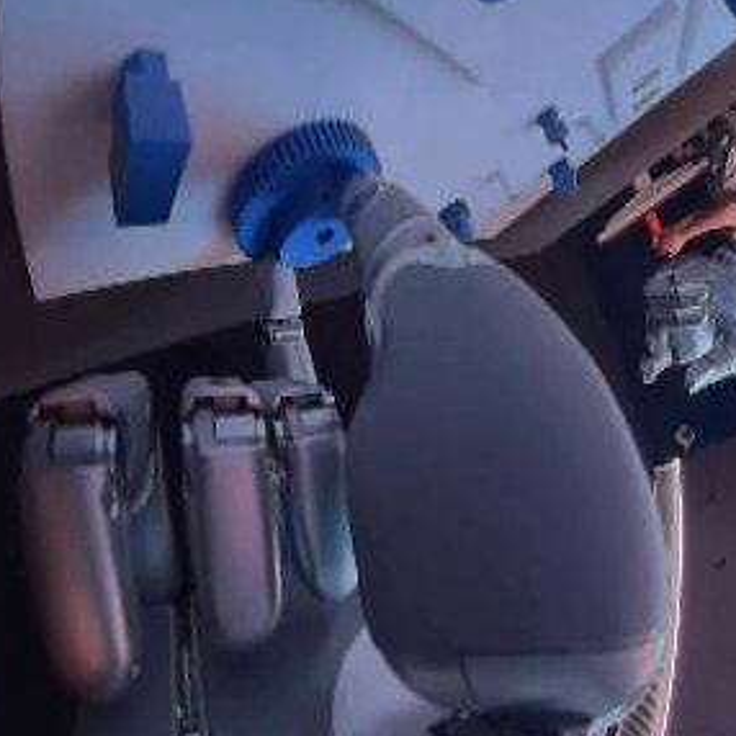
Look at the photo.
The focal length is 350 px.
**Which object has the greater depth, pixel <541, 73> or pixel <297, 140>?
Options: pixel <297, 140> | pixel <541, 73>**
pixel <541, 73>

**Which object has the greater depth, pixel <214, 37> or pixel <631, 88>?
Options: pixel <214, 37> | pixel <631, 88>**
pixel <631, 88>

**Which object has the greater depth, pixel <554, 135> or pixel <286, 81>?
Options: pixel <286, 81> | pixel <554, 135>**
pixel <554, 135>

